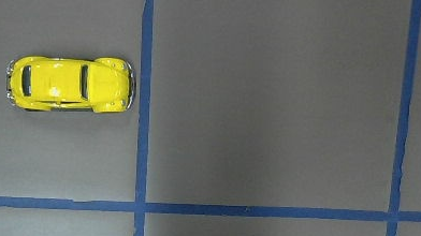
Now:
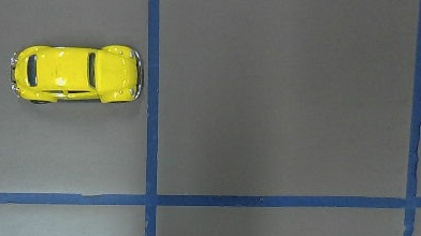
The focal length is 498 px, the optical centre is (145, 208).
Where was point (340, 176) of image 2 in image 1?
[325, 188]
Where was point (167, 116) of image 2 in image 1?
[157, 126]
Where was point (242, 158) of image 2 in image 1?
[229, 169]
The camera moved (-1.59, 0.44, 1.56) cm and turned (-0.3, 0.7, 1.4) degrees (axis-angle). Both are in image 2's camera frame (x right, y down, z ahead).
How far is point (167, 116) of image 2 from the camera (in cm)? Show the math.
Same point in image 1: (157, 126)
Lens distortion: small
Corrected for the turn = (157, 126) rotated by (0.3, -0.7, -1.4) degrees = (149, 123)
Disparity in x = 149 - 167 = -18 px
Pixels from centre = 149 - 145 = 4 px
Depth = (focal length · move right - pixels from centre · move ahead) / disparity = (498 · (-1.59) - 4 · 1.56) / (-18) = (-791.82 - 6.24) / (-18) = -798.06 / (-18) = 44.3 cm
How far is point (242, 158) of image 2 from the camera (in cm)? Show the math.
Same point in image 1: (229, 169)
Lens distortion: small
Corrected for the turn = (229, 169) rotated by (0.3, -0.7, -1.4) degrees = (222, 164)
Disparity in x = 222 - 242 = -20 px
Pixels from centre = 222 - 145 = 77 px
Depth = (focal length · move right - pixels from centre · move ahead) / disparity = (498 · (-1.59) - 77 · 1.56) / (-20) = (-791.82 - 120.12) / (-20) = -911.94 / (-20) = 45.6 cm
